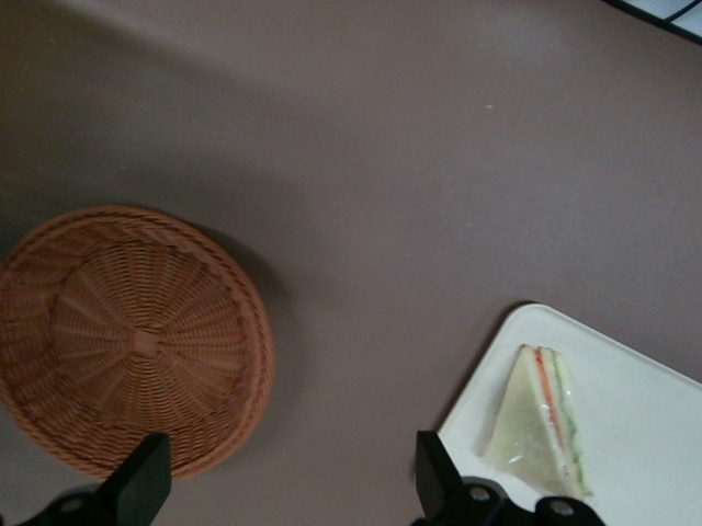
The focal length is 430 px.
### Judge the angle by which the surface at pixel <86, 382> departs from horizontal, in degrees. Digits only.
2

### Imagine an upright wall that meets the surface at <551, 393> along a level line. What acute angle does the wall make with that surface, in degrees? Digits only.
89

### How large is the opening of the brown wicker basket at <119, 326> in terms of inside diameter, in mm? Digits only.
269

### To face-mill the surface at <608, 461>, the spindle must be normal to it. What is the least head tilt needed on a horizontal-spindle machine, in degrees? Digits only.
89

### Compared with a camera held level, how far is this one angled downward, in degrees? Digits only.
81

